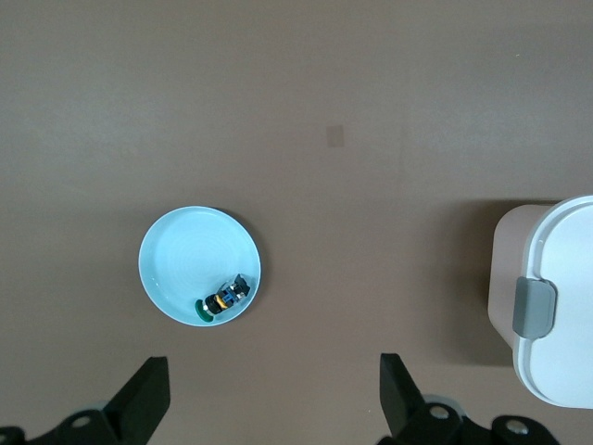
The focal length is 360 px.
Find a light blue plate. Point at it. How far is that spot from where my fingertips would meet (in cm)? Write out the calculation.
Where the fingertips would meet: pixel (276, 362), depth ≈ 16.4 cm
Light blue plate: pixel (196, 247), depth ≈ 54.4 cm
Forward = object depth − fingertip depth = 54.4 − 16.4 = 38.0 cm
Right of the fingertips ≈ -14.5 cm
Down from the fingertips ≈ -3.0 cm
Straight-line distance = √(forward² + right² + down²) = √(38.0² + (-14.5)² + (-3.0)²) = 40.8 cm
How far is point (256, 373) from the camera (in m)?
0.57
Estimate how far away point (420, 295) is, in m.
0.54
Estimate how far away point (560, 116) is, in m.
0.48
